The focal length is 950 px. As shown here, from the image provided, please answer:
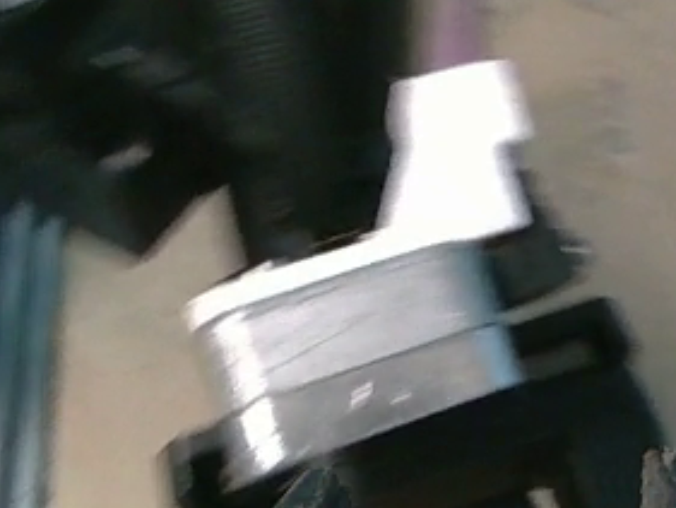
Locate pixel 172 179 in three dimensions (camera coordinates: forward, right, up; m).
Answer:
(0.265, -0.044, 0.021)

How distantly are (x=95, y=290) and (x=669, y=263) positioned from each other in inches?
12.22

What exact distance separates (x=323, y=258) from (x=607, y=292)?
376 mm

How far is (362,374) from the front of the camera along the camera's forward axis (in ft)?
0.435

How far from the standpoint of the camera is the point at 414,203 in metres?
0.151

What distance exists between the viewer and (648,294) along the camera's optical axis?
1.599ft

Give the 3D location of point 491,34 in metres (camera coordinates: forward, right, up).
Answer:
(0.642, 0.107, 0.152)

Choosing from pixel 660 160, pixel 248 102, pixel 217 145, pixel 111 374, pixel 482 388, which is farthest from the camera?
pixel 660 160

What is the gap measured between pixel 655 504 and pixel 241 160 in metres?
0.167

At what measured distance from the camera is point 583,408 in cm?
18.6

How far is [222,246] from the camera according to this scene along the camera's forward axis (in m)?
0.540

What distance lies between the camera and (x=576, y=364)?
198 millimetres

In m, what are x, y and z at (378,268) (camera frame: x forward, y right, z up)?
(0.137, 0.006, -0.002)

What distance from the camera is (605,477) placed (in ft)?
0.592

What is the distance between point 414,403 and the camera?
132 millimetres

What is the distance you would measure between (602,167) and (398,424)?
0.450 m

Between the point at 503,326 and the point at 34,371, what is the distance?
40.8 centimetres

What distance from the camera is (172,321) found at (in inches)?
20.11

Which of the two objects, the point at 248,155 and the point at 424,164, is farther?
the point at 248,155

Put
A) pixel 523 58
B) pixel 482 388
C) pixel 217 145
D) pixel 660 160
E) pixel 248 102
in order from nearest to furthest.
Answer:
1. pixel 482 388
2. pixel 248 102
3. pixel 217 145
4. pixel 660 160
5. pixel 523 58

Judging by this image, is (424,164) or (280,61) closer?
(424,164)

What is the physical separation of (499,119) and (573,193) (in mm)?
403

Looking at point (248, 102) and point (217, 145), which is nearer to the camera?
point (248, 102)
